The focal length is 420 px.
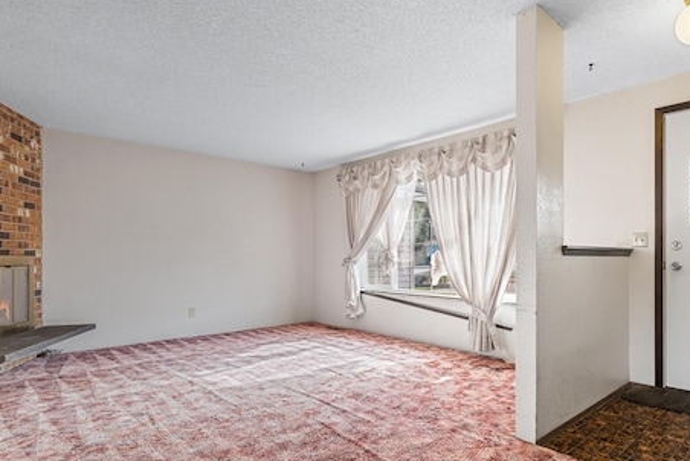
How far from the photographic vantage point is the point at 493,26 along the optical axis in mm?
2511

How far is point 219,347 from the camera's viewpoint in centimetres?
487

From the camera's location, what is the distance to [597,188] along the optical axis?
3311 millimetres

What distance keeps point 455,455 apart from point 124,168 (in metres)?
4.79

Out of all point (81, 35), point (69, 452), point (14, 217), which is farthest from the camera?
point (14, 217)

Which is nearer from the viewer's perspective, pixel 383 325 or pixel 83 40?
pixel 83 40

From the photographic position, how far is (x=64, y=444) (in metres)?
2.37

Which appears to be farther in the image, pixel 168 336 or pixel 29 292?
pixel 168 336

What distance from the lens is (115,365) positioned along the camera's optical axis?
13.5ft

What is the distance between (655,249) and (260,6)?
313 cm

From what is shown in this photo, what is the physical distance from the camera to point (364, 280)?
5908mm

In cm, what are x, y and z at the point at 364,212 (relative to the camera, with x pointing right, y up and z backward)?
(28, 21, -562)

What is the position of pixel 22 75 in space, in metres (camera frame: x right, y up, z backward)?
(-2.36, 1.12, -3.52)

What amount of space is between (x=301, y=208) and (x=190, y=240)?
1733 millimetres

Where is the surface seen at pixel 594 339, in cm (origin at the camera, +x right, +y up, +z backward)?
(168, -73, -258)

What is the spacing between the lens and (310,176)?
6787mm

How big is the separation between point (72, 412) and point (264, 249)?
355cm

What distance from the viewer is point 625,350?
9.69ft

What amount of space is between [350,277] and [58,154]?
11.5 feet

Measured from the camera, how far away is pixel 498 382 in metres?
3.16

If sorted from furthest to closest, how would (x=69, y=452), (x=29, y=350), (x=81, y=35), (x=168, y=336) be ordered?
(x=168, y=336) > (x=29, y=350) > (x=81, y=35) > (x=69, y=452)

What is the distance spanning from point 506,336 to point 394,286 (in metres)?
1.85
